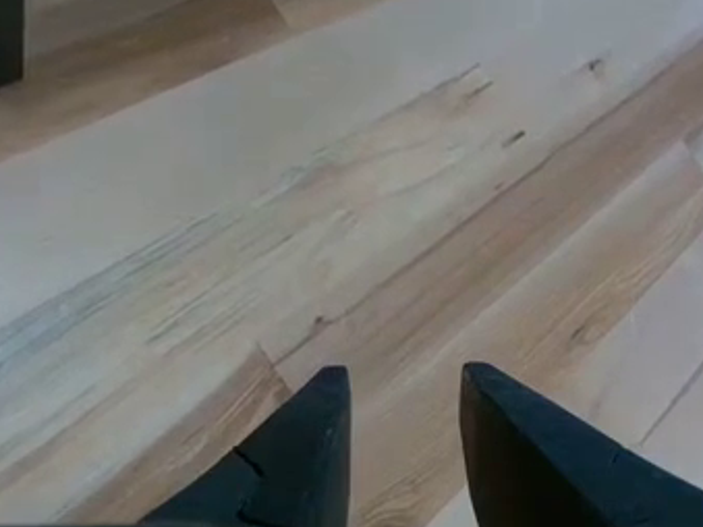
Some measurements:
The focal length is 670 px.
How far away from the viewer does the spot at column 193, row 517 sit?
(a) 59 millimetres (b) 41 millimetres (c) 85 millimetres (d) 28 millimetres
a
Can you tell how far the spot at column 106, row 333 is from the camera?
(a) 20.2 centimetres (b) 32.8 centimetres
a
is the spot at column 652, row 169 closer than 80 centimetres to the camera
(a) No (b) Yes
b
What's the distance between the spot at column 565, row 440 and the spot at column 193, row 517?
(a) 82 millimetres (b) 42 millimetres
b
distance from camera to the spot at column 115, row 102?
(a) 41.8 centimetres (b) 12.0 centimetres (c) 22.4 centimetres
c
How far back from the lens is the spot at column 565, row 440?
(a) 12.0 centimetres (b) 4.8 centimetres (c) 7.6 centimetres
c
